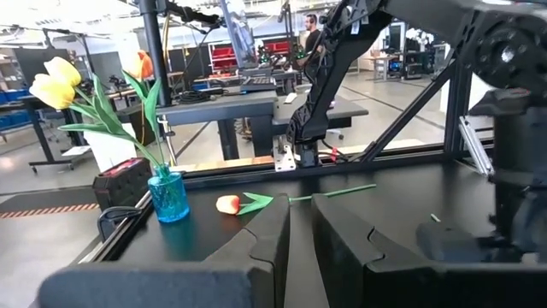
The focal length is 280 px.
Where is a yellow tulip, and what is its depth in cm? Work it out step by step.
Pixel: (55, 93)
Edges: (46, 104), (57, 81)
Size in the image = sqrt((57 - 46)^2 + (104 - 81)^2) = 25 px
True size: about 3.5 cm
Depth = focal length * true size / size in the image = 280 * 3.5 / 25 = 39.2 cm
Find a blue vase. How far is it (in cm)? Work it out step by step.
Pixel: (166, 186)
Edges: (161, 166), (175, 221)
Size in the image = sqrt((175 - 161)^2 + (221 - 166)^2) = 57 px
True size: about 10.9 cm
Depth = focal length * true size / size in the image = 280 * 10.9 / 57 = 53.5 cm
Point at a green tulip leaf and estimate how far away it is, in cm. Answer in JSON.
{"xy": [138, 85], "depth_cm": 41.6}
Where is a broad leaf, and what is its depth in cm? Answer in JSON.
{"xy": [150, 103], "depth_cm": 43.3}
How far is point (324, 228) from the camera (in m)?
0.09
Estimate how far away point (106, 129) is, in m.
0.43
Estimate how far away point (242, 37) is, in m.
1.02
